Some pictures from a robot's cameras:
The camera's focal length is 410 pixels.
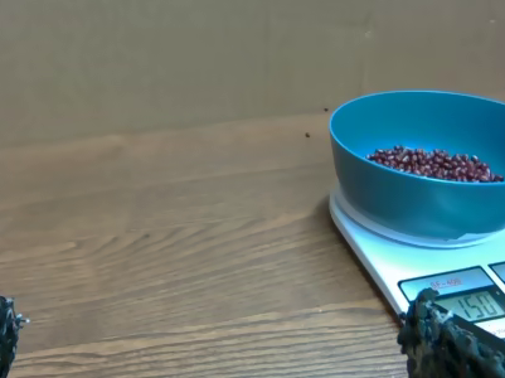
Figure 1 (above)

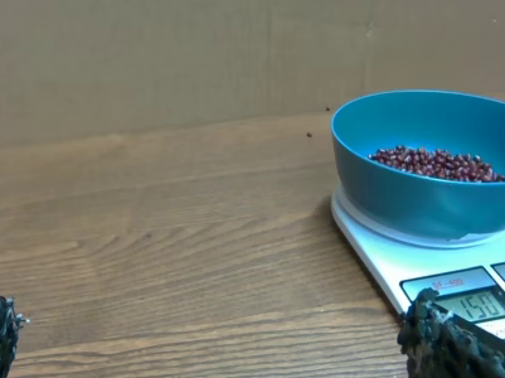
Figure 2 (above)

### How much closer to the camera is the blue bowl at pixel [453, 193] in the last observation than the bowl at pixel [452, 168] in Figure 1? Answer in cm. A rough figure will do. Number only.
11

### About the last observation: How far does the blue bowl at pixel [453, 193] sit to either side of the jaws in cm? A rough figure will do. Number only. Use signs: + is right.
15

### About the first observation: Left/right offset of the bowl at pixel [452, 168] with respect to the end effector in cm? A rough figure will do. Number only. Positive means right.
21

